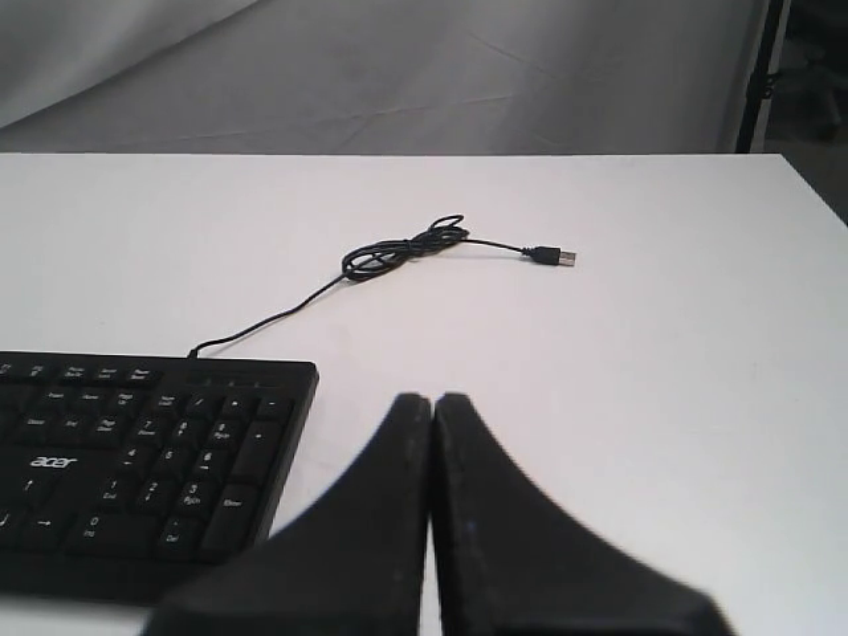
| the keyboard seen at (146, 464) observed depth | 31.5 centimetres |
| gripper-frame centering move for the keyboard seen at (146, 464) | 13.2 centimetres to the left; 11.4 centimetres down |
